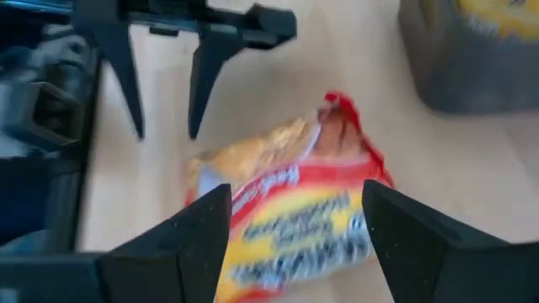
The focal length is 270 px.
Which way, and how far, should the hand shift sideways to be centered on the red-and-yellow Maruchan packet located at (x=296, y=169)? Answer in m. 0.007 right
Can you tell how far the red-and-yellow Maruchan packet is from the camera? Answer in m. 0.169
